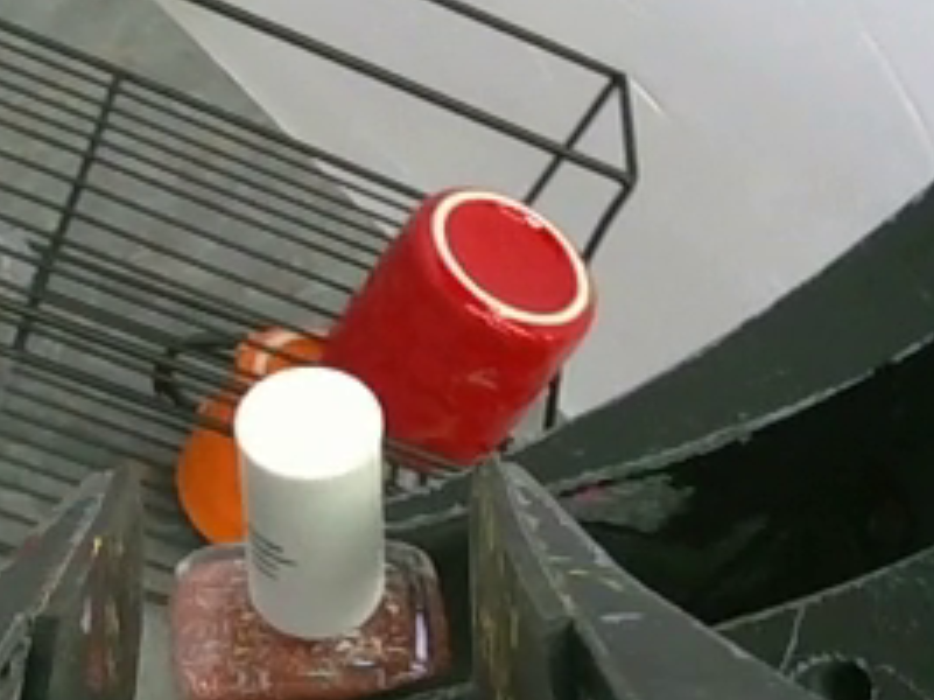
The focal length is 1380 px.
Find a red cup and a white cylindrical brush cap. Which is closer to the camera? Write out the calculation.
Red cup: pixel (470, 309), depth ≈ 51.4 cm
White cylindrical brush cap: pixel (309, 421), depth ≈ 14.3 cm
Comparison: 14.3 < 51.4
Answer: white cylindrical brush cap
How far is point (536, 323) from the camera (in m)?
0.519
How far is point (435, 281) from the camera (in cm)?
51.9
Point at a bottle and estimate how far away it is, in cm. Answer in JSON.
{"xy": [299, 621], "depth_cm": 16.0}
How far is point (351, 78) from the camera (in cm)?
92.0
